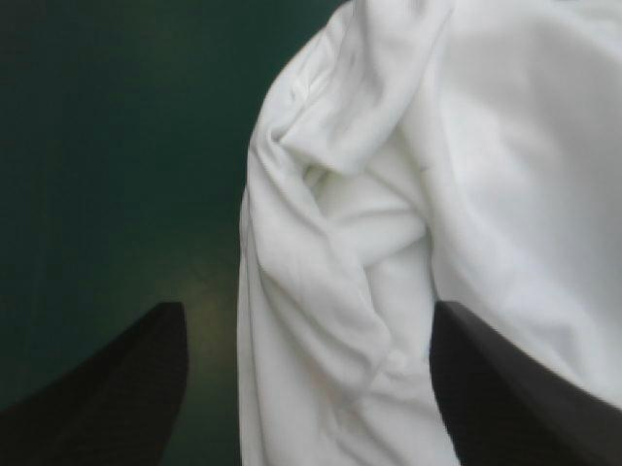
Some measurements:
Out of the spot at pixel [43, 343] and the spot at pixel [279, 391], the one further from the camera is the spot at pixel [43, 343].
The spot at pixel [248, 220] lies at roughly 0.234 m from the camera.
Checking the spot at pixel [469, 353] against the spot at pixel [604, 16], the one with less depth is the spot at pixel [469, 353].
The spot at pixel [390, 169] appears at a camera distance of 0.228 m.
